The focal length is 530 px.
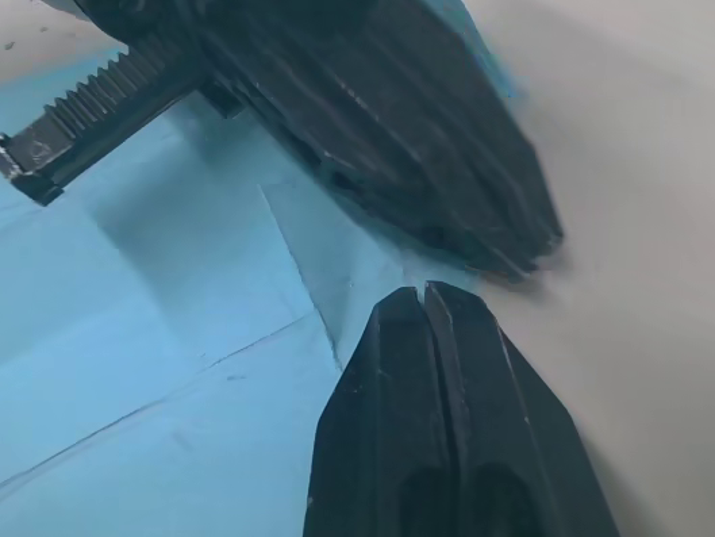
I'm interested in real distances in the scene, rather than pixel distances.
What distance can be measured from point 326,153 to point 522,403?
0.048m

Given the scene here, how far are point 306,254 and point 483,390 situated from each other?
5.3cm

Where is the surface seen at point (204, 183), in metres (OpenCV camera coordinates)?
(-0.034, -0.019, 0.119)

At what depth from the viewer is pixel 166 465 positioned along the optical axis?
92 millimetres

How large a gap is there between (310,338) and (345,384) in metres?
0.029

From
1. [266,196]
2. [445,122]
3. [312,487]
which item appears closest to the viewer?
[312,487]

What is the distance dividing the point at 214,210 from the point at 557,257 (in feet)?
0.240

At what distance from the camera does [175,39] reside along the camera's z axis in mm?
98

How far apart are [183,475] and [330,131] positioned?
63mm

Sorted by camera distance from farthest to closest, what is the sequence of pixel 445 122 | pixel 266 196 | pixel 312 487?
pixel 266 196, pixel 445 122, pixel 312 487

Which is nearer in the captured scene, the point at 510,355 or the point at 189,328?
the point at 510,355

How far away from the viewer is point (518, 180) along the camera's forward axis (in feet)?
0.282

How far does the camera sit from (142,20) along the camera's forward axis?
98mm

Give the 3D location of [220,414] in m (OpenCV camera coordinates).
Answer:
(-0.024, 0.026, 0.095)

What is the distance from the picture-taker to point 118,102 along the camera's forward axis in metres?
0.096

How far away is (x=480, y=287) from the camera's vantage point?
10.3 cm

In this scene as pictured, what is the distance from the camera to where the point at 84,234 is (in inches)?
4.60

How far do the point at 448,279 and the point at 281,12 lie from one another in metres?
0.057

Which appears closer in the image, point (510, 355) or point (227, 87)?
point (510, 355)

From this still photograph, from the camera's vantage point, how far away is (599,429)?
0.289 ft

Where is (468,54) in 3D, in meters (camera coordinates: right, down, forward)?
(0.018, -0.035, 0.085)

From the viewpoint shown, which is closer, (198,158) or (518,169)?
(518,169)

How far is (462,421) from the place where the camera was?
62 millimetres
